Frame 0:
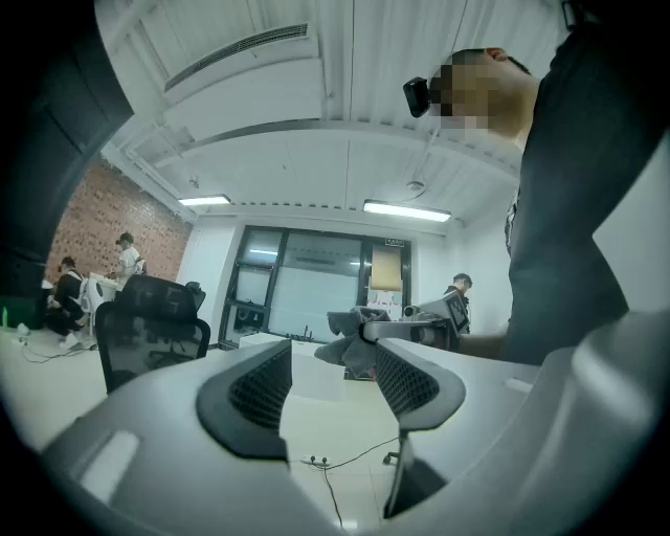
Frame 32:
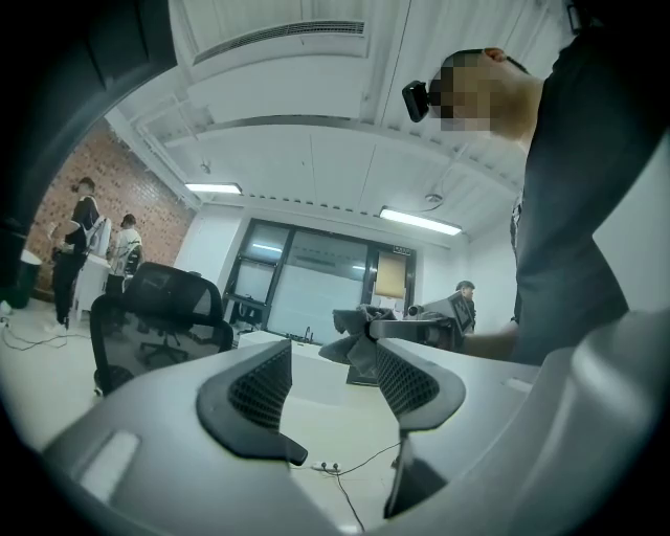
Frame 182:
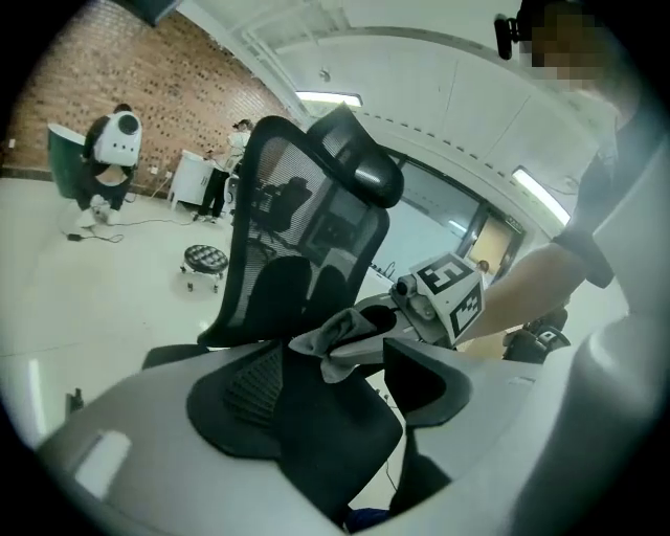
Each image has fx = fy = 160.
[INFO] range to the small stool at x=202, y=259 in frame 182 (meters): 0.96
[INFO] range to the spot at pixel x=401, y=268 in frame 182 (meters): 2.65
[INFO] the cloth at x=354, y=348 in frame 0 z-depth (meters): 0.17
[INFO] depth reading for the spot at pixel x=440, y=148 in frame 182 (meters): 1.93
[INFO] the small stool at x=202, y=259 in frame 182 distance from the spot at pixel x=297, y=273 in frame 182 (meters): 1.03
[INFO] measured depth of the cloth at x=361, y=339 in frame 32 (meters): 0.17
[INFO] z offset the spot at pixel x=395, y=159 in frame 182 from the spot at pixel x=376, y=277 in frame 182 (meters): 0.51
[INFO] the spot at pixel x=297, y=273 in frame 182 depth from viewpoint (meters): 0.40
